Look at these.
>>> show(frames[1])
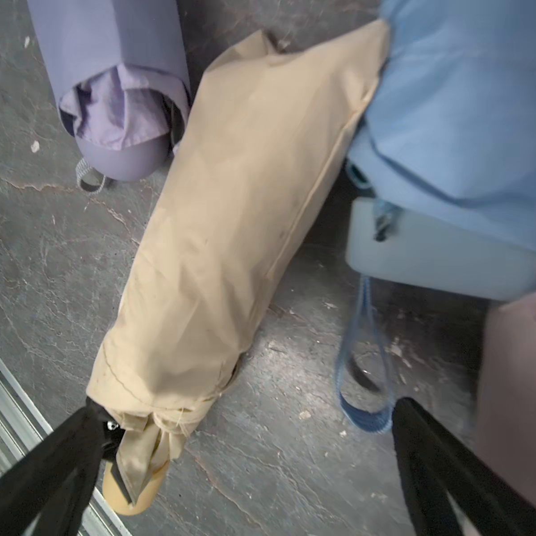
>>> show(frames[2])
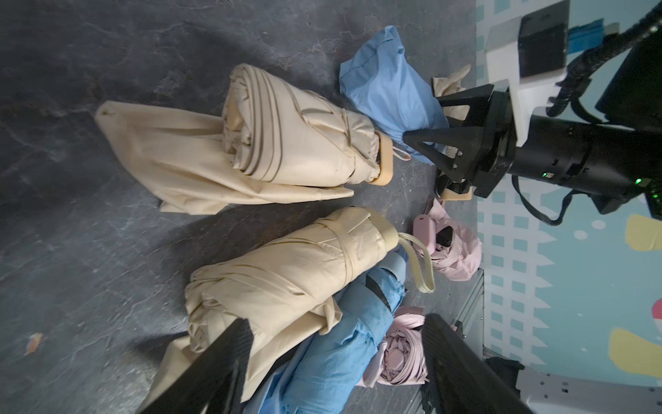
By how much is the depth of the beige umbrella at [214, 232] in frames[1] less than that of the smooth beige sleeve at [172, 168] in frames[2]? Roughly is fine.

3 cm

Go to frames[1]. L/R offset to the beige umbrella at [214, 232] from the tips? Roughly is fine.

1 cm to the left

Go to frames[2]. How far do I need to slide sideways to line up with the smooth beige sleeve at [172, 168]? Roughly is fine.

9 cm to the left

